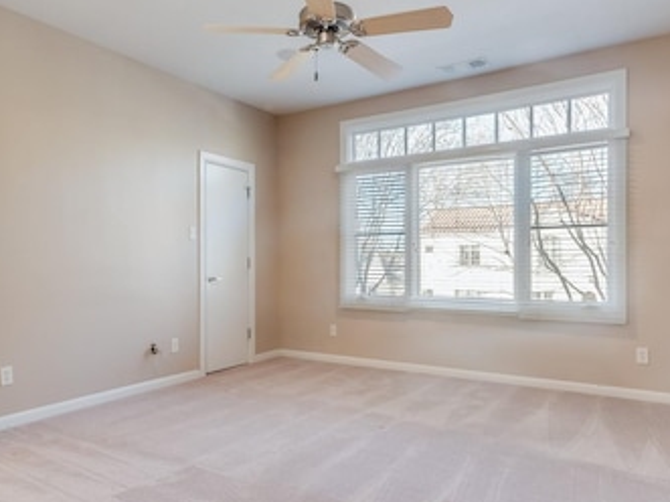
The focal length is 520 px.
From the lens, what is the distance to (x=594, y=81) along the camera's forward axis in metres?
4.38

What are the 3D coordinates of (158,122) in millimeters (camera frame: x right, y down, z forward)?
(-1573, -1137, 4658)

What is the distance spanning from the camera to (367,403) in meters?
4.07

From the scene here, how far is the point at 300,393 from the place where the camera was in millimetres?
4380

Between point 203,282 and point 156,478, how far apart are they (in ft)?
8.67

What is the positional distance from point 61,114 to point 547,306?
13.7ft

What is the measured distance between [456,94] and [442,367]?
2614mm

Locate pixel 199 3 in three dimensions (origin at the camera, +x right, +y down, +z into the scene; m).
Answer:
(-0.89, -1.62, 3.46)

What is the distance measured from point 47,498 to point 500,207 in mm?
4043

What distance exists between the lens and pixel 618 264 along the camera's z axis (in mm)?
4255

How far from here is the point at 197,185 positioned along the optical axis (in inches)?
199

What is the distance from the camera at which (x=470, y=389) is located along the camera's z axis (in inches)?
177

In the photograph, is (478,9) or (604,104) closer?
(478,9)

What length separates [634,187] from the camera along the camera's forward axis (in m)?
4.23

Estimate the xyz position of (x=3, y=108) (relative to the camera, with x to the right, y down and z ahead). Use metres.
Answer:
(-2.24, -0.96, 3.51)

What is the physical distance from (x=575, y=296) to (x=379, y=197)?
2113 mm

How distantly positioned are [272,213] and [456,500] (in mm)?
4224

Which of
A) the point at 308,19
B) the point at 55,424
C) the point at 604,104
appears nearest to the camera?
the point at 308,19

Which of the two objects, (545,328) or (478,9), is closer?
(478,9)

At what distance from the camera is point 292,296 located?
19.9ft

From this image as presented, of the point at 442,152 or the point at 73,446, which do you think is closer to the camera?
the point at 73,446

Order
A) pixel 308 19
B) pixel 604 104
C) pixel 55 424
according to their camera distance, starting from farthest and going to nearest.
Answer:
pixel 604 104, pixel 55 424, pixel 308 19

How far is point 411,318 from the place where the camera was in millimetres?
5271
